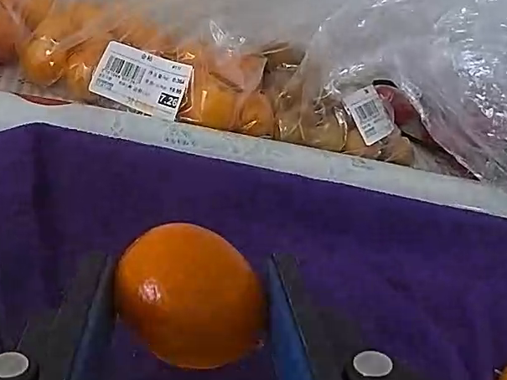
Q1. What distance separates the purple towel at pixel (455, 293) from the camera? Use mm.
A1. 265 mm

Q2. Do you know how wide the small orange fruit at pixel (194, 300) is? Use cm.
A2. 3.6 cm

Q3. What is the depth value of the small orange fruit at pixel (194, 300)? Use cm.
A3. 10.6 cm

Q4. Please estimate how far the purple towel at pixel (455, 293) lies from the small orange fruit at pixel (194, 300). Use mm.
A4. 230 mm

